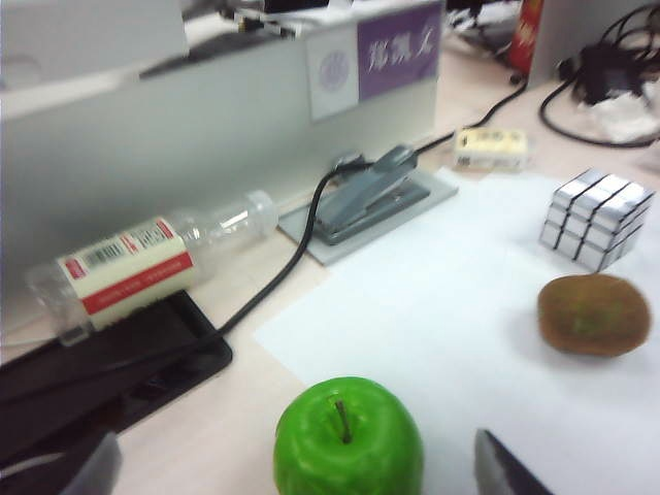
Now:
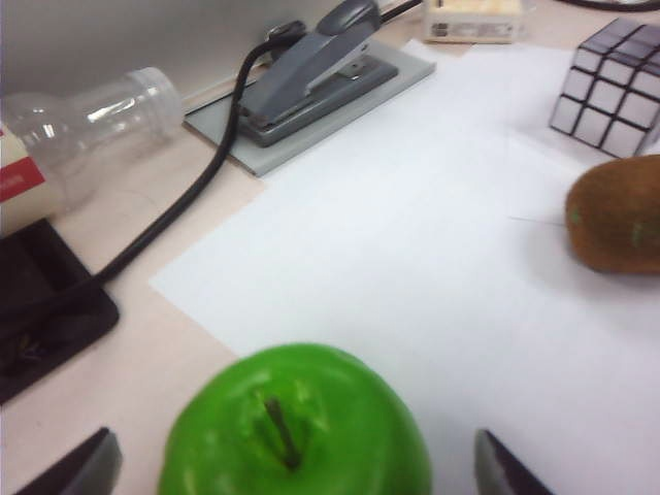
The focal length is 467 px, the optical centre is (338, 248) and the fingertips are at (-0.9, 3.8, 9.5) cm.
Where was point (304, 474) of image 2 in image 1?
[353, 442]
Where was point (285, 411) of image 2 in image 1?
[345, 409]
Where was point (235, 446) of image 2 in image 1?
[317, 425]
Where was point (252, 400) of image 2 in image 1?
[327, 403]
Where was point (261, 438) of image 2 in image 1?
[331, 423]
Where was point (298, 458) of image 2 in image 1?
[349, 438]
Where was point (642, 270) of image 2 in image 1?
[586, 351]
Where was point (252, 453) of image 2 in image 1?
[325, 429]
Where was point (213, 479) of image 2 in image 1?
[305, 439]
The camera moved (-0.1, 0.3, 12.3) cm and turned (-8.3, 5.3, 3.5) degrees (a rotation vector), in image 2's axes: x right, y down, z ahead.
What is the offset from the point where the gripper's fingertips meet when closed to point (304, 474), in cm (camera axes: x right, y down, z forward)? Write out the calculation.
Match in image 1: (353, 442)
Lens distortion: small
Without the rotation = (353, 442) rotated by (8.3, -5.3, -3.5) degrees = (319, 367)
Parallax in y = 367 − 474 = -107 px
Pixels from centre = 367 − 248 = 119 px
Depth = (focal length × move down − pixels from centre × move ahead) ÷ parallax = (467 × 0.3 − 119 × 12.3) ÷ (-107) = (140.1 − 1463.7) ÷ (-107) = -1323.6 ÷ (-107) = 12.4 cm
Right of the camera = (x − centre x) × depth ÷ focal length = (304 − 338) × 12.4 ÷ 467 = -0.9 cm
Down from the camera = (y − centre y) × depth ÷ focal length = (474 − 248) × 12.4 ÷ 467 = 6.0 cm
From the fingertips = (right, down, depth) − fingertips = (-0.9, 6.0, 12.4) − (-0.9, 3.8, 9.5) = (0.0, 2.2, 2.9) cm
Is that point where the fingertips would close? no
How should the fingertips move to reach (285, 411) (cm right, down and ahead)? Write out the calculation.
Match in image 1: (345, 409)
Lens distortion: small
Without the rotation = (345, 409) rotated by (8.3, -5.3, -3.5) degrees = (310, 337)
Parallax in y = 337 − 411 = -74 px
Pixels from centre = 337 − 248 = 89 px
Depth = (focal length × move down − pixels from centre × move ahead) ÷ parallax = (467 × 0.3 − 89 × 12.3) ÷ (-74) = (140.1 − 1094.7) ÷ (-74) = -954.6 ÷ (-74) = 12.9 cm
Right of the camera = (x − centre x) × depth ÷ focal length = (285 − 338) × 12.9 ÷ 467 = -1.5 cm
Down from the camera = (y − centre y) × depth ÷ focal length = (411 − 248) × 12.9 ÷ 467 = 4.5 cm
From the fingertips = (right, down, depth) − fingertips = (-1.5, 4.5, 12.9) − (-0.9, 3.8, 9.5) = (-0.6, 0.7, 3.4) cm
Is that point where the fingertips would close? no
